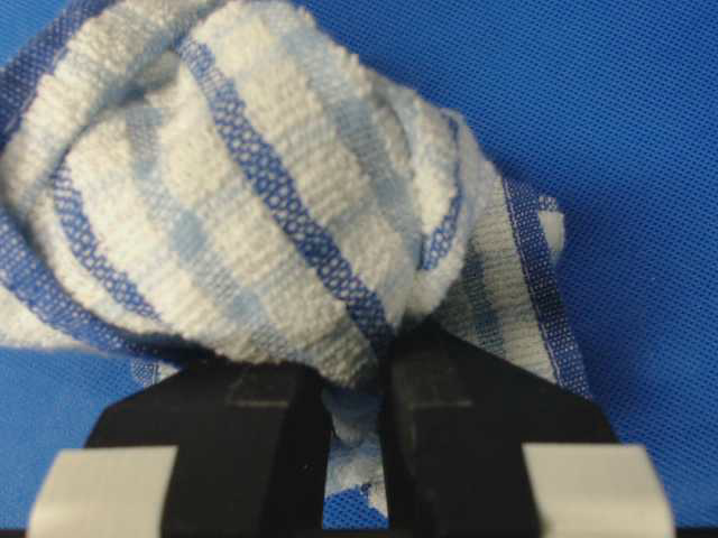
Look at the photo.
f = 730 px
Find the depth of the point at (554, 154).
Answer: ~16.1 cm
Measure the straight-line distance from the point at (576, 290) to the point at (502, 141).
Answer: ~3.7 cm
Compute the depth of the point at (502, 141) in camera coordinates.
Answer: ~16.2 cm
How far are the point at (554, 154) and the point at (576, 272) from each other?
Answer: ~2.7 cm
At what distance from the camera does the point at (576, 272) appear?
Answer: ~16.0 cm
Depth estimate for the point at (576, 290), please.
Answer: ~16.0 cm
